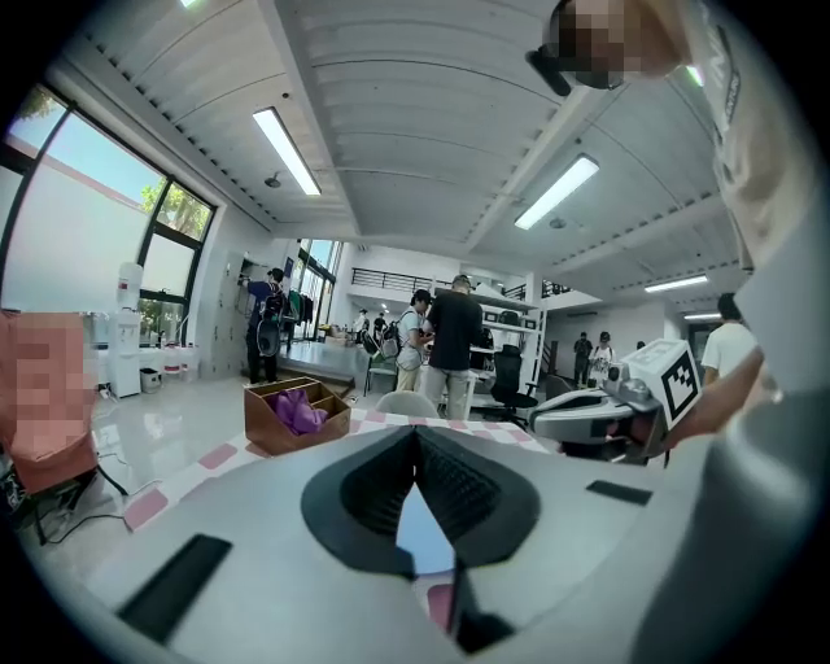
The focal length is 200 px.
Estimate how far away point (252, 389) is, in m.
0.342
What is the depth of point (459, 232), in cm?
311.6
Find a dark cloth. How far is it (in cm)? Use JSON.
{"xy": [457, 314], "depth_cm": 160.0}
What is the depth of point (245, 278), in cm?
238.5
